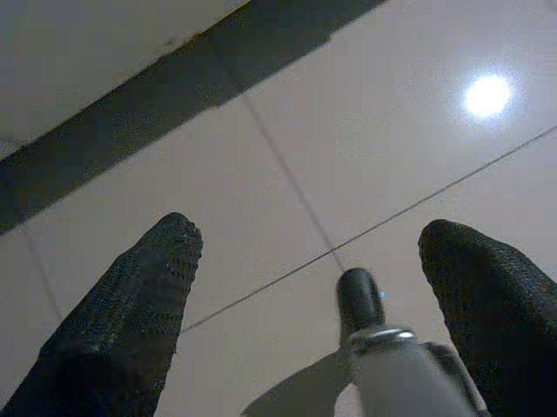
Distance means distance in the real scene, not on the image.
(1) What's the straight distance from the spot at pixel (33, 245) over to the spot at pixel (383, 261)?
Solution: around 75.9 centimeters
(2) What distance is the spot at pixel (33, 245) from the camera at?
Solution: around 79.2 centimeters
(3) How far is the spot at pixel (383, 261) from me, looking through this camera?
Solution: around 61.9 centimeters
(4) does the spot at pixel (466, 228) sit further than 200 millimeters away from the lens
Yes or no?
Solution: no
